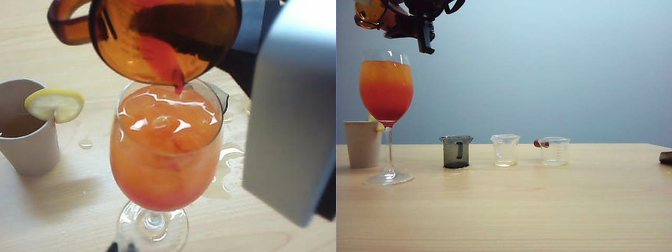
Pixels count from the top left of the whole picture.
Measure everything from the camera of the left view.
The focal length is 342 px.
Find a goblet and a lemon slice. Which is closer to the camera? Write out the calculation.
Goblet: at (163, 141), depth ~ 20.1 cm
Lemon slice: at (55, 101), depth ~ 32.3 cm
Comparison: 20.1 < 32.3
Closer to the camera: goblet
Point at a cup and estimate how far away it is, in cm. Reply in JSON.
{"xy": [163, 8], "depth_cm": 14.4}
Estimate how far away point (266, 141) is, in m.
0.088
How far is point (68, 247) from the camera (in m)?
0.348
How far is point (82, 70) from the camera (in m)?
0.497
